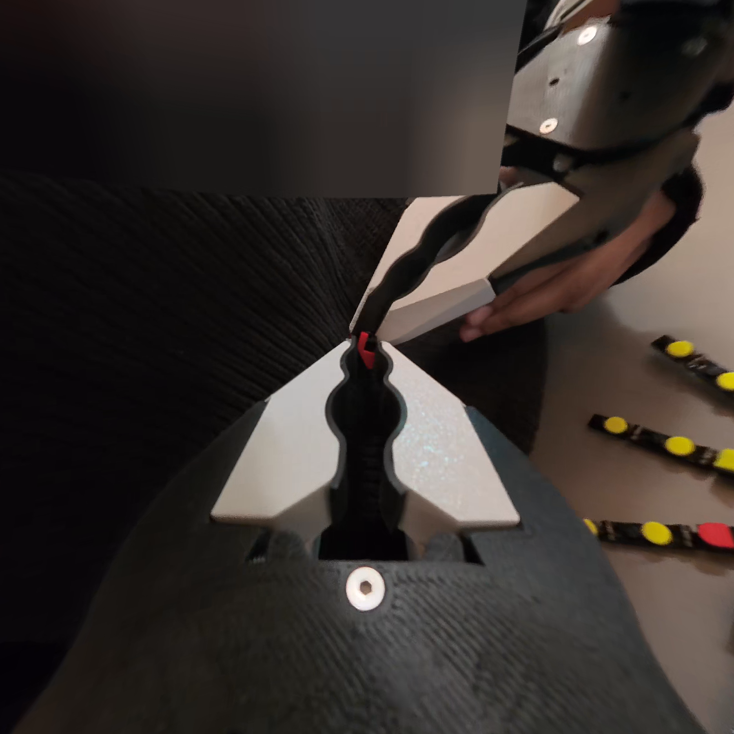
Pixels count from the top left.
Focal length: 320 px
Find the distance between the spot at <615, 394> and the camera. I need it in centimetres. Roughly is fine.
About 17 centimetres.
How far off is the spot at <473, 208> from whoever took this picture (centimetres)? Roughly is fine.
About 14 centimetres.
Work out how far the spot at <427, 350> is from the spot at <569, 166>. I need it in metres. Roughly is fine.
About 0.11 metres.
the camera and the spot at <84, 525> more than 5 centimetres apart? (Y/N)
Y.
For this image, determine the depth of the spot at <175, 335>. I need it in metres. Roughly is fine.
About 0.10 metres.
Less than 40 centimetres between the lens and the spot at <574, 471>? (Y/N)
Y.
